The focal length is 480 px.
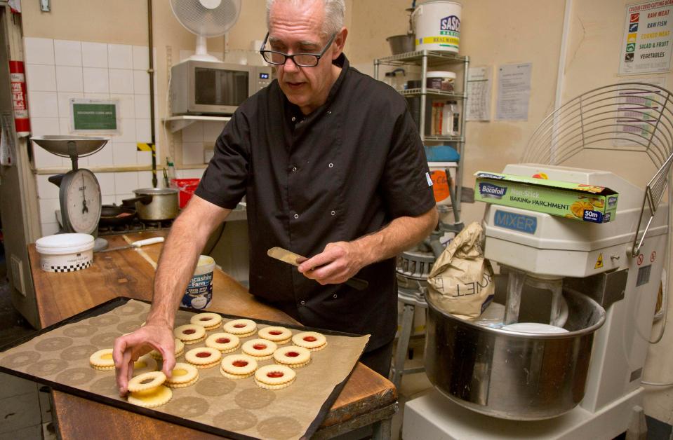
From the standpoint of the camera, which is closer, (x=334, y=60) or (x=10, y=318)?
(x=334, y=60)

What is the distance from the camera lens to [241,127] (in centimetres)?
143

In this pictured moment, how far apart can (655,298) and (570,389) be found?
674 mm

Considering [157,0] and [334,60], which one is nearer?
[334,60]

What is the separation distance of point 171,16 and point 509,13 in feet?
6.67

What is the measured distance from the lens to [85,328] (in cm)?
118

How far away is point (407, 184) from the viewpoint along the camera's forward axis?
137cm

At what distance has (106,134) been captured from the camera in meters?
2.98

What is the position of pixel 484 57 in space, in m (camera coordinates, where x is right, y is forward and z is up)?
(0.86, 2.80, 0.94)

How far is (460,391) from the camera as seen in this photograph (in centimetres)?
162

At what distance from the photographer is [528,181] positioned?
4.94 ft

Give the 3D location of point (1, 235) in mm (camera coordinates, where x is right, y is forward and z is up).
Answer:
(-3384, 4895, -153)

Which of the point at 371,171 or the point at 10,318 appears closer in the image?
the point at 371,171

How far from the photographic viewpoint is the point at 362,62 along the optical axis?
3.67m

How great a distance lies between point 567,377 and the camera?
1.53 meters

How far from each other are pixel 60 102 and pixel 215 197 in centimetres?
202

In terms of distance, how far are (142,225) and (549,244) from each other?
2.00 meters

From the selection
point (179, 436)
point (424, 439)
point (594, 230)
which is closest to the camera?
point (179, 436)

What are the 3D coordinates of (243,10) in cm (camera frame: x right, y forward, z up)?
(-63, 328, 142)

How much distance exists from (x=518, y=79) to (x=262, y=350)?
7.20 feet

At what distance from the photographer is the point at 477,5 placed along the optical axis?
2.82m

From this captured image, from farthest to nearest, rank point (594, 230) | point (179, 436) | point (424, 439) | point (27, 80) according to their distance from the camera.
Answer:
point (27, 80)
point (424, 439)
point (594, 230)
point (179, 436)

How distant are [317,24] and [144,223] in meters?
1.75
